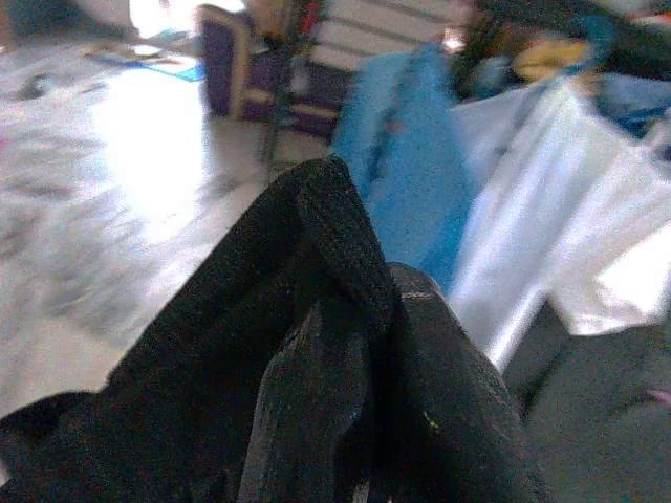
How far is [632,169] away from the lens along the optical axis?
48.7cm

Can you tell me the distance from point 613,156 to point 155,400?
551mm

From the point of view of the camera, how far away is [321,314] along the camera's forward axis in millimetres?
63

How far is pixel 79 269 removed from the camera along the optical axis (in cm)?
102.3

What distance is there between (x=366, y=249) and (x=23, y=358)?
1.001 metres

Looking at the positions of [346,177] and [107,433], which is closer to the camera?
[346,177]

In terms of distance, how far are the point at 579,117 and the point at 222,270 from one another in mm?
530

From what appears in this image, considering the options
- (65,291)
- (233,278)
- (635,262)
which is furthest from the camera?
(65,291)

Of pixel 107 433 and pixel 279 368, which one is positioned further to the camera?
pixel 107 433

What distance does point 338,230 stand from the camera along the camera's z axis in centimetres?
7.0

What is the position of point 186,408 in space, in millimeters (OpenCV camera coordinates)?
(-38, 39, 105)

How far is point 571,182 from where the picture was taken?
524 mm

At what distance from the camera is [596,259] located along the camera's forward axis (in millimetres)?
539

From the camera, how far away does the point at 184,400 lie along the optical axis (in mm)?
105

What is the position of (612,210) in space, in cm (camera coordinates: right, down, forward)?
(32.4, -4.7, 50.8)

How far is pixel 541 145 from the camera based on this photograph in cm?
53.6

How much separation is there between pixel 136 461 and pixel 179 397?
2.2 centimetres

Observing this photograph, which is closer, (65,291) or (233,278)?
(233,278)

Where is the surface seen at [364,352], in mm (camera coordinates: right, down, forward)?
(3, 15, 61)

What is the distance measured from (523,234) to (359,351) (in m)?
0.566

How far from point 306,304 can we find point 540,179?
0.549 m

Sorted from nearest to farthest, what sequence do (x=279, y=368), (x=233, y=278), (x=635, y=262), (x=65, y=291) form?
(x=279, y=368) → (x=233, y=278) → (x=635, y=262) → (x=65, y=291)

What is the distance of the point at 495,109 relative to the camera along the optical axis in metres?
0.567
